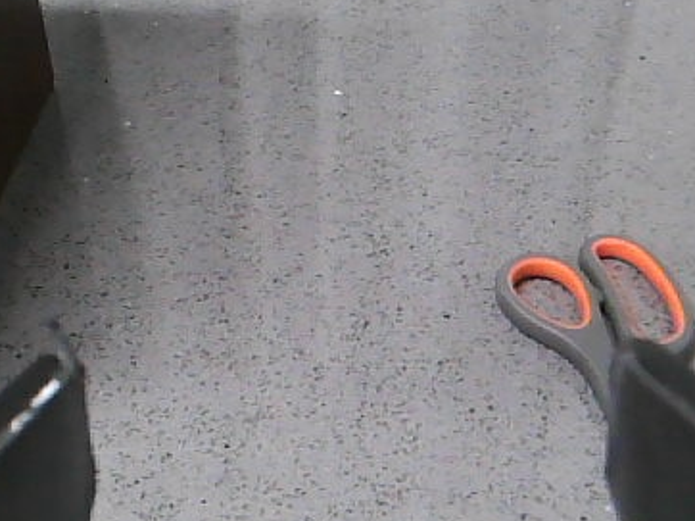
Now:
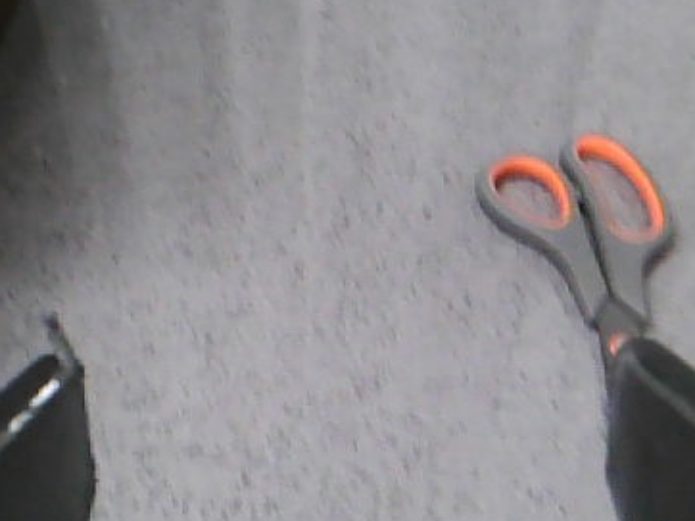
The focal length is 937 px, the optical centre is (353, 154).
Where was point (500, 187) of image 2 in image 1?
[519, 287]
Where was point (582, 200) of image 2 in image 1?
[602, 299]
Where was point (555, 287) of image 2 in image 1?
[580, 392]
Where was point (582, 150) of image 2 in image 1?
[601, 250]
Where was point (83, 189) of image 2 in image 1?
[102, 289]
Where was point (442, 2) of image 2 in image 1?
[458, 103]
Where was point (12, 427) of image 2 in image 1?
on the gripper
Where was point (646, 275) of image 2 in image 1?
hidden
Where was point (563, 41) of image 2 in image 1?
[579, 141]
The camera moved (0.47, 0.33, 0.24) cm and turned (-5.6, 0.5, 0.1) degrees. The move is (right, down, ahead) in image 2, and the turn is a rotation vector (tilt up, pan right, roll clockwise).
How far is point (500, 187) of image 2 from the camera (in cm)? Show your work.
Match in image 1: (519, 287)
Lens distortion: small
With the camera's turn undone = (519, 287) rotated by (5.6, -0.5, -0.1) degrees = (509, 194)
Shift in x = 509 − 500 = 9 px, too small to triangulate
Depth by eye ≈ 41.5 cm
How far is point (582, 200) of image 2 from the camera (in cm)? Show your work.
Match in image 1: (602, 299)
Lens distortion: small
With the camera's turn undone = (602, 299) rotated by (5.6, -0.5, -0.1) degrees = (591, 206)
Shift in x = 591 − 582 = 9 px, too small to triangulate
Depth by eye ≈ 40.2 cm
